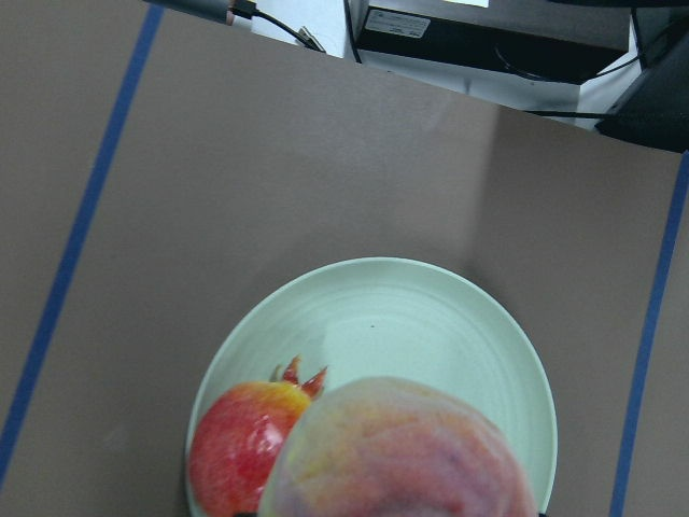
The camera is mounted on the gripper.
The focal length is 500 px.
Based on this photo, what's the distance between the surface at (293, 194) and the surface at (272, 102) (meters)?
~0.066 meters
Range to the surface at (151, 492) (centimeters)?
~31.4 centimeters
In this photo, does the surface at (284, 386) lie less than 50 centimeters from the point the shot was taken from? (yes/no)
yes
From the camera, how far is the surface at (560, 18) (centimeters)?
~41.9 centimeters
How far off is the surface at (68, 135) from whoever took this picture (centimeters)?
~32.4 centimeters
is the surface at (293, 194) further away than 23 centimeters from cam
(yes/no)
yes
